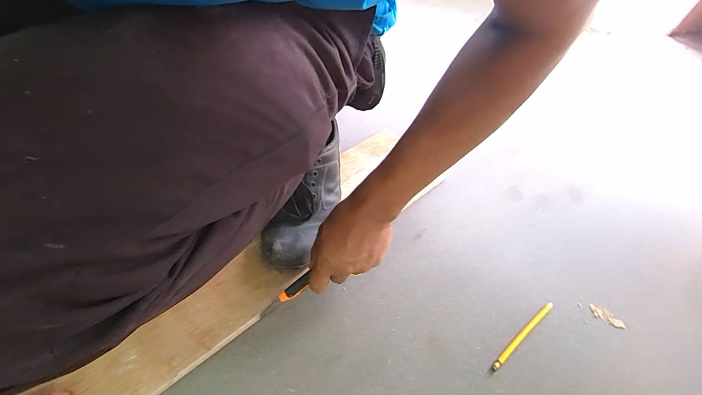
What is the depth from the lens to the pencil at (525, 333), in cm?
45.0
